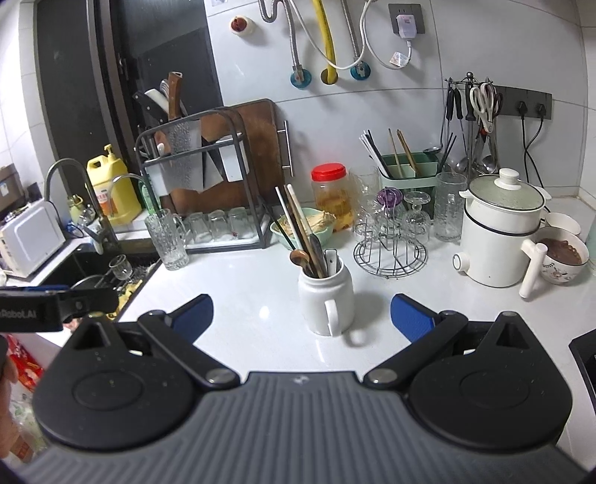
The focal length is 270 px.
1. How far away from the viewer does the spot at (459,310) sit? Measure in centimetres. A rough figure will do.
Roughly 43cm.
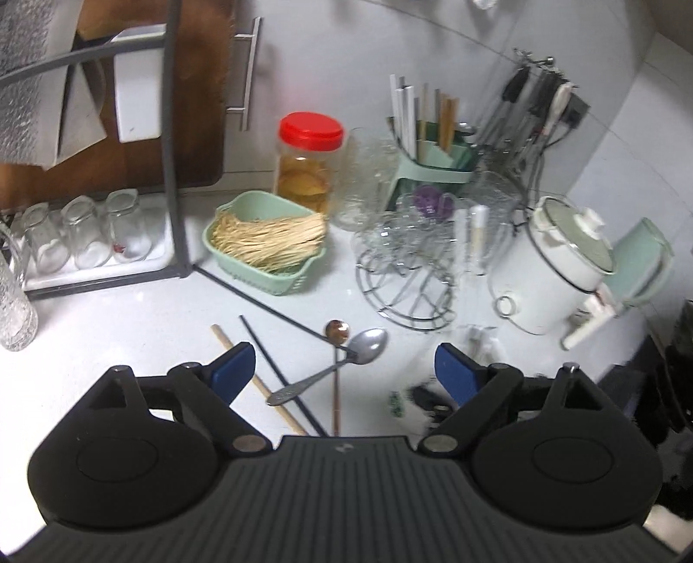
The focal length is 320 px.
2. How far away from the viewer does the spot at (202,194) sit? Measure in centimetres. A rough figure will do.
Roughly 50cm.
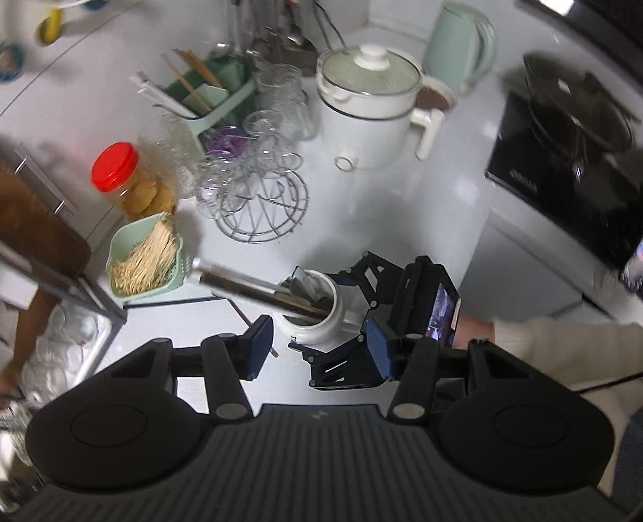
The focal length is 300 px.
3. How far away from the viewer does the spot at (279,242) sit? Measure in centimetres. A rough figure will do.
Roughly 49cm.
